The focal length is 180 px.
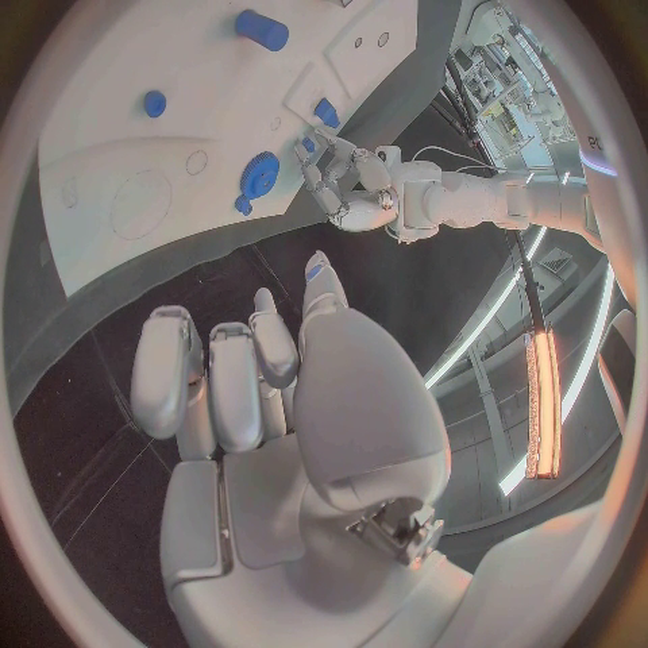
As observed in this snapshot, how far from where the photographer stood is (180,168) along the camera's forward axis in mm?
119

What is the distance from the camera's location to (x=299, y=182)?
330 millimetres

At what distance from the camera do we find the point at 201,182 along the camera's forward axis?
155 mm

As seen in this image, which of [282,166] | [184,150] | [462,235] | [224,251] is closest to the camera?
[184,150]

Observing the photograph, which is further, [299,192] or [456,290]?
[456,290]

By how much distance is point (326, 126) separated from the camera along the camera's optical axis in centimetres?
22.5

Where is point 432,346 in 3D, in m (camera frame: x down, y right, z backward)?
(0.116, 0.704, -0.976)

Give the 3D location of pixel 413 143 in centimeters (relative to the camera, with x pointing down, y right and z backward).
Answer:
(-53.5, 35.9, -49.3)

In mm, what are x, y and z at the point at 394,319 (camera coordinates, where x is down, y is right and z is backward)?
(-15, 433, -962)

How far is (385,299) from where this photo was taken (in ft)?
3.043

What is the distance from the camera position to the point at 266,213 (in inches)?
12.90

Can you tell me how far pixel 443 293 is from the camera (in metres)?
0.840

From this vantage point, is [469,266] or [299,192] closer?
[299,192]

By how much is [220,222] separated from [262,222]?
0.121 metres

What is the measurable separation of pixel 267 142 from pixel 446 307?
1043 mm

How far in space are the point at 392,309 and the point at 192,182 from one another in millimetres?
967

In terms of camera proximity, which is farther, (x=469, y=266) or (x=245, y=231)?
(x=469, y=266)

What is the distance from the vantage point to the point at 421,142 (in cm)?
48.2

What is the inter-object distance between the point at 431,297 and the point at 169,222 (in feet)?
3.487

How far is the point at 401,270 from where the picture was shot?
856 millimetres

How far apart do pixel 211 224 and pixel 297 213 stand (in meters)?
0.281

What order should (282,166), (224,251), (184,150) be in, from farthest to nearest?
(224,251) → (282,166) → (184,150)

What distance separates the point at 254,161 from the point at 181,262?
157 millimetres
